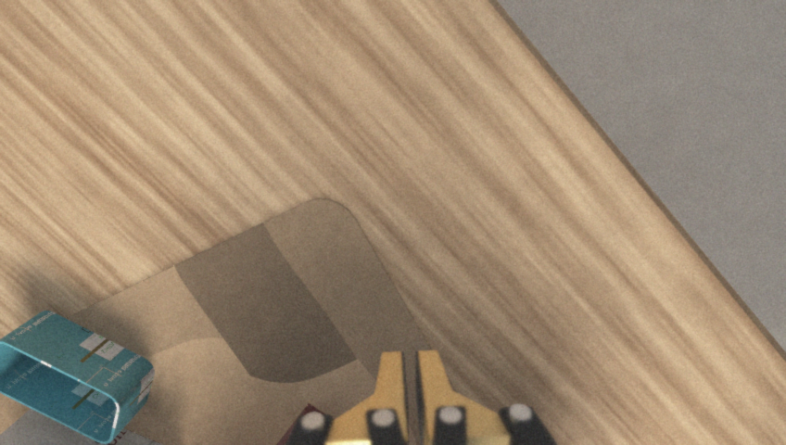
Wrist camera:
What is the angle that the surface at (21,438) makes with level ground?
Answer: 90 degrees.
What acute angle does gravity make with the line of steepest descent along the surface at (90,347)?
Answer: 0 degrees.
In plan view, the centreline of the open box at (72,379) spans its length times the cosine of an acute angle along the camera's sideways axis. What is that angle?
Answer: 24 degrees.
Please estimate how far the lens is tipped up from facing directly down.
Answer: 26 degrees.
